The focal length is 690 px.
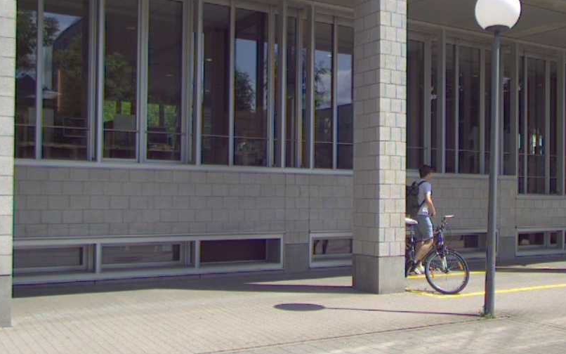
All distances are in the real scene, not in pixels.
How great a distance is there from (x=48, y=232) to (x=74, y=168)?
37.6 inches

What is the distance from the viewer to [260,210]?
1186 cm

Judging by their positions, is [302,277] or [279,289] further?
[302,277]

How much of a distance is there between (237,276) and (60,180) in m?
3.07

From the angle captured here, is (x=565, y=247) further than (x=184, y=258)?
Yes

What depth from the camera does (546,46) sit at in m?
16.3

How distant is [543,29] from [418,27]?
9.06 feet

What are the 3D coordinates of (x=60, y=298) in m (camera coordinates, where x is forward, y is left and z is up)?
(8.80, 2.81, -1.47)

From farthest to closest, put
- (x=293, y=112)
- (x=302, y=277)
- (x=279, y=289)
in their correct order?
(x=293, y=112) → (x=302, y=277) → (x=279, y=289)

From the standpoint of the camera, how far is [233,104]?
46.3ft

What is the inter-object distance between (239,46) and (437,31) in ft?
13.3

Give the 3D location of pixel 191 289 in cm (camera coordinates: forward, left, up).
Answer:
(968, 128, -151)

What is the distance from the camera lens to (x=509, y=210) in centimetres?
1512

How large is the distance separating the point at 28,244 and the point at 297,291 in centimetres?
409

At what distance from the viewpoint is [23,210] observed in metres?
9.88

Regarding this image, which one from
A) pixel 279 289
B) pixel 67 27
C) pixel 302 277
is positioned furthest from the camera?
pixel 67 27

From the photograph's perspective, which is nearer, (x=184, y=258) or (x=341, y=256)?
(x=184, y=258)

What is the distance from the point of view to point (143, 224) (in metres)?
10.8

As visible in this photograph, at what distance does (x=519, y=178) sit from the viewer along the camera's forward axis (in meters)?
15.9

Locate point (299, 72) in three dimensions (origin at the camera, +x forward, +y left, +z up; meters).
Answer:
(12.68, -0.31, 1.84)

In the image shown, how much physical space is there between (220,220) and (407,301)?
3792 mm

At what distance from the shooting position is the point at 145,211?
426 inches

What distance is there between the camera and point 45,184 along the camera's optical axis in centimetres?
1003
